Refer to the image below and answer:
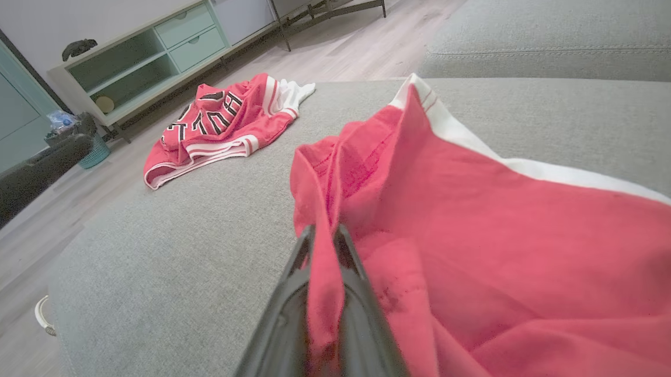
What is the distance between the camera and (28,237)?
130.4 cm

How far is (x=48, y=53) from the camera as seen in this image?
61.69 inches

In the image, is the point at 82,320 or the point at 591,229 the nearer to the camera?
the point at 591,229

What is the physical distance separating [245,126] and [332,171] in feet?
0.918

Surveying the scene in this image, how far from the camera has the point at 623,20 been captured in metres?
0.391

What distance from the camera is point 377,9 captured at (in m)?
2.383

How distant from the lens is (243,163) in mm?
327

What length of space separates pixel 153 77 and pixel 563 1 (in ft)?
7.212

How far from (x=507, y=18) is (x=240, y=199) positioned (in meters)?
0.513

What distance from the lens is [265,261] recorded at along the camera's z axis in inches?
8.16

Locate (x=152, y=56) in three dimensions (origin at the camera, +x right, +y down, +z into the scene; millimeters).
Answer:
(-1142, -828, 1780)

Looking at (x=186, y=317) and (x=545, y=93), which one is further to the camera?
(x=545, y=93)

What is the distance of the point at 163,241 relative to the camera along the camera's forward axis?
0.270 metres

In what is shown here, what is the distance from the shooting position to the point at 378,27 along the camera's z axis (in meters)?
1.978

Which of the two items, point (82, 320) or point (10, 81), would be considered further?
point (10, 81)

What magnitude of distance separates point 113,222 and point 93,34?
6.883 ft

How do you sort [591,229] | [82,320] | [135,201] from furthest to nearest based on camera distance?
[135,201] → [82,320] → [591,229]

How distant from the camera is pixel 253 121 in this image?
388mm

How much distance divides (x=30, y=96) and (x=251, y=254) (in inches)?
90.75

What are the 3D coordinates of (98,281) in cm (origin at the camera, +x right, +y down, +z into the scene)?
(-23.8, 9.3, 26.7)

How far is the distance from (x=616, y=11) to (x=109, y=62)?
2.242 m

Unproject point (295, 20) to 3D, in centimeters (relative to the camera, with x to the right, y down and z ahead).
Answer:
(-37.8, -155.6, 275.8)

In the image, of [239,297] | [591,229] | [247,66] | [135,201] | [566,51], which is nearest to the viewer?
[591,229]
